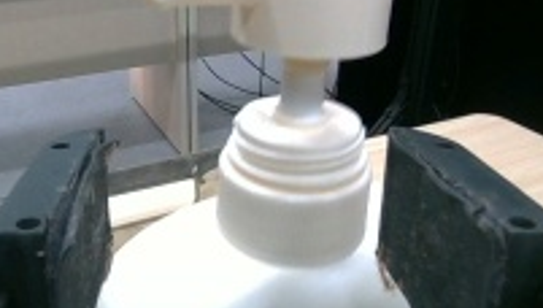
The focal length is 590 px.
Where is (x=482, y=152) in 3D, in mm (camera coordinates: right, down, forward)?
(196, -2, 580)

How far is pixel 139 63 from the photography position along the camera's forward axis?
162.9 cm

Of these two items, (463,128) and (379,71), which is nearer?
(463,128)

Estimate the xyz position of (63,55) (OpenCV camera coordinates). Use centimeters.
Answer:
(-55.9, -26.4, 151.1)

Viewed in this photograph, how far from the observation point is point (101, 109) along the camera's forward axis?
7.208 feet

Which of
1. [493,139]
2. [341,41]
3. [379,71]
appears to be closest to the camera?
[341,41]

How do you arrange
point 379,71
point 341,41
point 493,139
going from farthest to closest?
point 379,71 > point 493,139 > point 341,41

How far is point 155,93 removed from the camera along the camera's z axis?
6.383 feet

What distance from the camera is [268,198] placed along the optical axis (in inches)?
5.16

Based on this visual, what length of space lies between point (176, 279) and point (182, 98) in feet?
5.300

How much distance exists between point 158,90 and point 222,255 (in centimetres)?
183.3

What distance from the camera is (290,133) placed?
0.427ft

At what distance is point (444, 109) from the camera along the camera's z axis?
154.0 cm

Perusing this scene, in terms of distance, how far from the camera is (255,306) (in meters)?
0.132

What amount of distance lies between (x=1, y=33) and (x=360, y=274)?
149.9 cm

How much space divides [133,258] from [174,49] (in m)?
1.567

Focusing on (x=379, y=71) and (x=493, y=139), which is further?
(x=379, y=71)

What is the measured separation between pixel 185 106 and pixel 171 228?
1598 millimetres

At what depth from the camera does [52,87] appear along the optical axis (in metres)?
2.366

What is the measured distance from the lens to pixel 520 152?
0.581 meters

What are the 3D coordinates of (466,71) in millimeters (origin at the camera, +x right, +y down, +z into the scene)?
(466, -202, 1485)

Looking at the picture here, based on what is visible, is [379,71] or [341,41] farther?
[379,71]

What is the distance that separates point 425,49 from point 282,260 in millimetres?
1380
